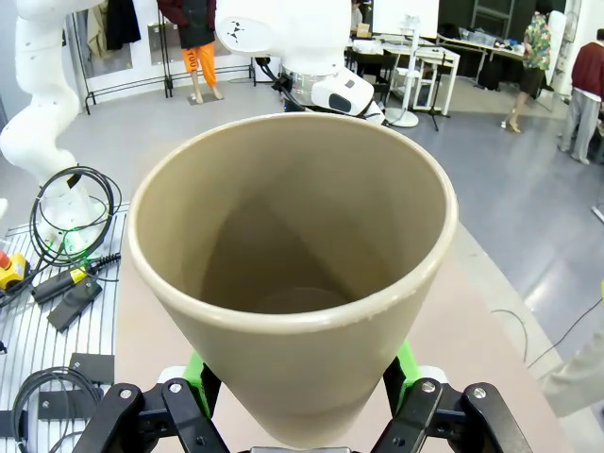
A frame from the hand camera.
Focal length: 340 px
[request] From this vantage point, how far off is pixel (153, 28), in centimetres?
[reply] 308.5 centimetres
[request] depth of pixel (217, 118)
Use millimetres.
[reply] 3010 millimetres
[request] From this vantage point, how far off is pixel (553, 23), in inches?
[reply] 157.3 inches
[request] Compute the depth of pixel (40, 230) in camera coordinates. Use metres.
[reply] 0.684 metres
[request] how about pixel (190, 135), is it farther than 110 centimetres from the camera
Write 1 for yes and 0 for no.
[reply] 1
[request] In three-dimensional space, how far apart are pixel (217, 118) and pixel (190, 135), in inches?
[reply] 15.1 inches
